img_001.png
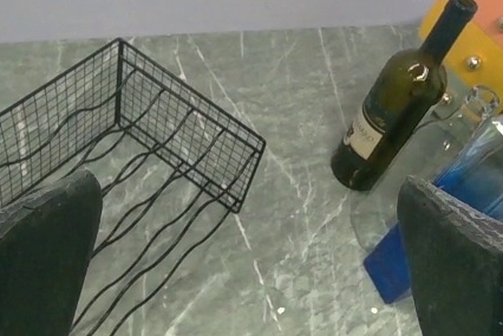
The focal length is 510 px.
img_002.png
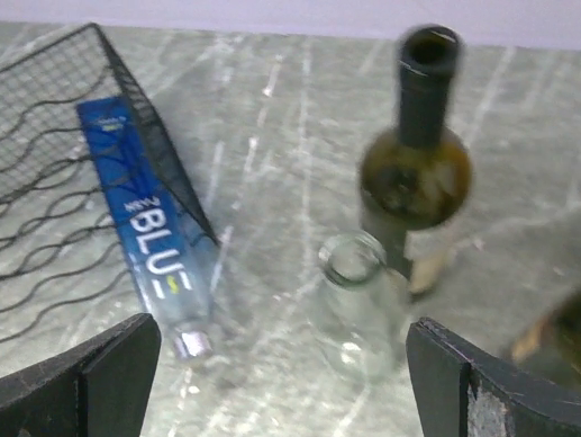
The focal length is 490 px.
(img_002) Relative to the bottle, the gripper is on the left.
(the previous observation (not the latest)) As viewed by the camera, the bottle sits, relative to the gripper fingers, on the right.
